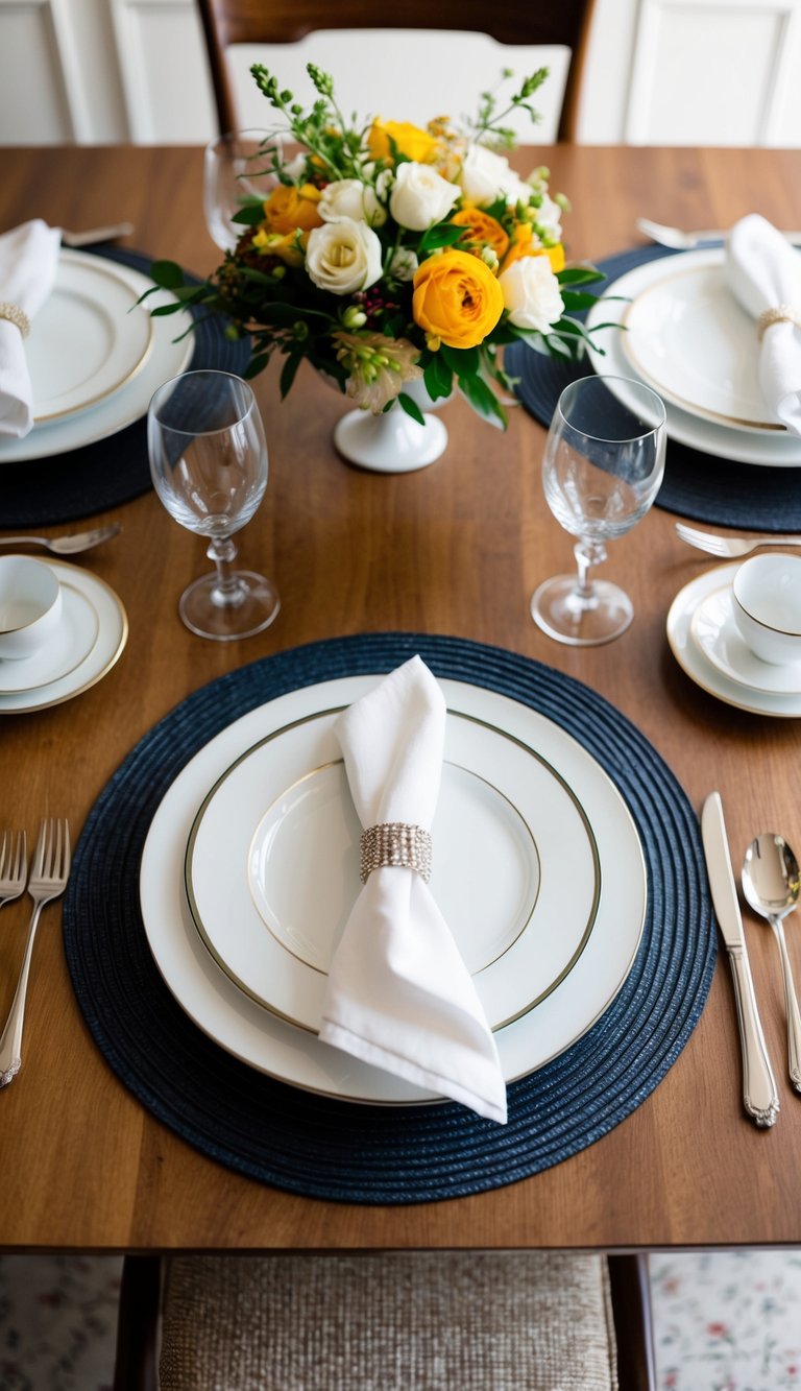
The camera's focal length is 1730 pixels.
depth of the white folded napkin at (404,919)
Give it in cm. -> 99.4 centimeters
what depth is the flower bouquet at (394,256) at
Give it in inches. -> 47.2 inches
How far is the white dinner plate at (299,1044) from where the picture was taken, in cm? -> 98.9 centimeters
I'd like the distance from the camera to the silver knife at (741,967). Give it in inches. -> 40.7 inches
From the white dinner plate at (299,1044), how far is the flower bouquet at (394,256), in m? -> 0.548 meters
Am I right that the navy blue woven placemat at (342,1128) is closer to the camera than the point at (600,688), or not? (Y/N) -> Y
